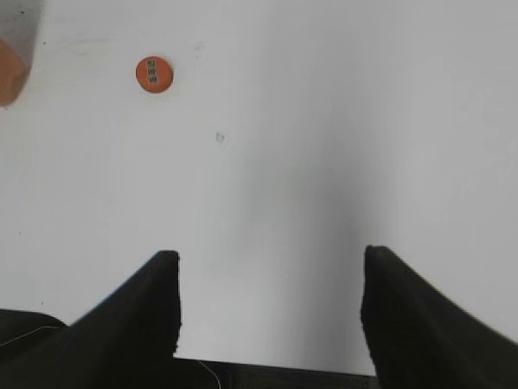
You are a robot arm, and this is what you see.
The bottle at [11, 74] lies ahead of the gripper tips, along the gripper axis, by 0.25 metres.
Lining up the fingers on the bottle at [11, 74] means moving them 0.20 metres to the left and 0.02 metres up.
